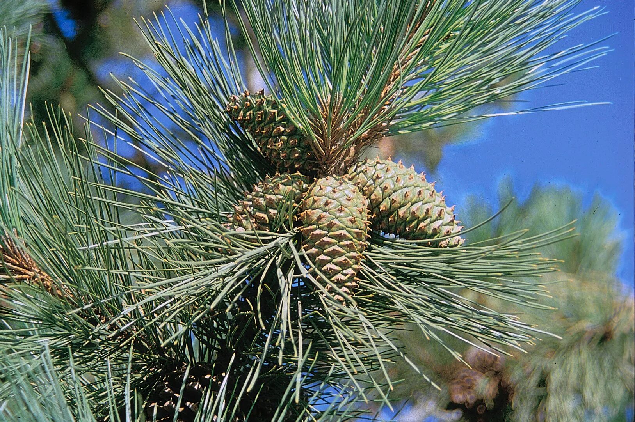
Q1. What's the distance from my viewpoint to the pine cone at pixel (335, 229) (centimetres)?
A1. Close to 60.1 centimetres.

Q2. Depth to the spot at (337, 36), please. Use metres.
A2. Roughly 0.609 metres from the viewpoint.

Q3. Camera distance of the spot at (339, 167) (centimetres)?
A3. Depth: 66.4 centimetres.

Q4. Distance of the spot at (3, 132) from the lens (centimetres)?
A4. Roughly 62.3 centimetres from the viewpoint.

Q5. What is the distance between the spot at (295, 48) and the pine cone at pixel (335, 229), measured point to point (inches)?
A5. Straight line: 5.3 inches.

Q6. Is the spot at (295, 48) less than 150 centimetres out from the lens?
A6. Yep

